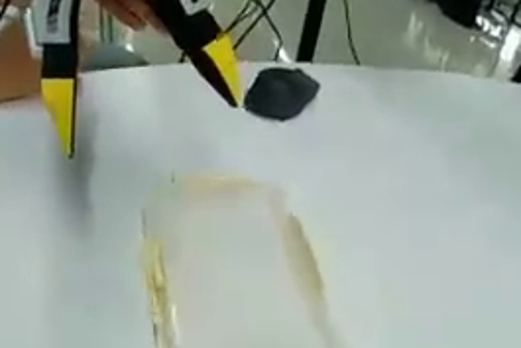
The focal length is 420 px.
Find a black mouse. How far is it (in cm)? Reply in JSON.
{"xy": [280, 93], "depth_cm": 42.1}
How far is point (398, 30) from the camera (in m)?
3.02
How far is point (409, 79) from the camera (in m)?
0.57
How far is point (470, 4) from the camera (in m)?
3.67
